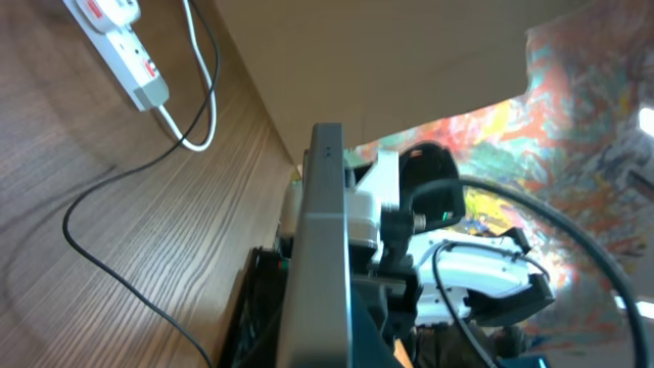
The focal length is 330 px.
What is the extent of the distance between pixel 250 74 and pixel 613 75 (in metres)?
2.344

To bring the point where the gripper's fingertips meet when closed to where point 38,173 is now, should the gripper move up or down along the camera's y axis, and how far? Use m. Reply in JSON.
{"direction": "up", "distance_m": 0.045}

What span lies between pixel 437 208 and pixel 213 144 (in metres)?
0.465

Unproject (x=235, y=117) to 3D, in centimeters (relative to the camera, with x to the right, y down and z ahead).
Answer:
(-19.6, -14.4, 70.3)

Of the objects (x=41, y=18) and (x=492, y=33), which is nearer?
(x=41, y=18)

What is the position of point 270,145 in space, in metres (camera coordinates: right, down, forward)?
(-0.147, -0.100, 0.848)

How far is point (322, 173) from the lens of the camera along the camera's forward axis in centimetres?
9.1

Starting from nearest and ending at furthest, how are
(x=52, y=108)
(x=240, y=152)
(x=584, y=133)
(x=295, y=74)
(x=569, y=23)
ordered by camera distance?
(x=52, y=108) < (x=240, y=152) < (x=295, y=74) < (x=569, y=23) < (x=584, y=133)

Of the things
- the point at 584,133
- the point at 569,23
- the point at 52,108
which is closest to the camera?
the point at 52,108

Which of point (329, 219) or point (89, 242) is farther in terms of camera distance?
point (89, 242)

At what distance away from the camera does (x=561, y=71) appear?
2060 millimetres

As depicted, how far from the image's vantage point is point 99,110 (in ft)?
1.266

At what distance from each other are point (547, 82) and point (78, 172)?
251.4cm

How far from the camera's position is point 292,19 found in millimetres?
750

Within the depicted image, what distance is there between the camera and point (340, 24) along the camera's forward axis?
2.442 ft

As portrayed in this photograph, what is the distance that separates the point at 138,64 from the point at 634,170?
10.181 feet

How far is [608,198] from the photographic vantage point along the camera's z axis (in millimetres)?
2488

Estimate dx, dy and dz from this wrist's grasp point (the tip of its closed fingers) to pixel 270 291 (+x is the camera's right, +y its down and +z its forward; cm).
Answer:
(-9.9, 15.1, 47.8)

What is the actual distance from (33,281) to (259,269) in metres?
0.363

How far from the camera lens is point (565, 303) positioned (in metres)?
3.064

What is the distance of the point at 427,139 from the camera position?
7.889 feet

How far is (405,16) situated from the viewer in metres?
0.720

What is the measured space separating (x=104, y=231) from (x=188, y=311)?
0.514 ft

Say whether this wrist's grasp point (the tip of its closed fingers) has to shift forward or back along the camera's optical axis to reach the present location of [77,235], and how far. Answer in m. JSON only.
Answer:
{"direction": "forward", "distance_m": 0.230}

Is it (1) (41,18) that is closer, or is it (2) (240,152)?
(1) (41,18)

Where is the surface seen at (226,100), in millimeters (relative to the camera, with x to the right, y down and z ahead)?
(-210, -175, 686)

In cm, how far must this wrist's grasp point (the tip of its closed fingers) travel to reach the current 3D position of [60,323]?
32.1
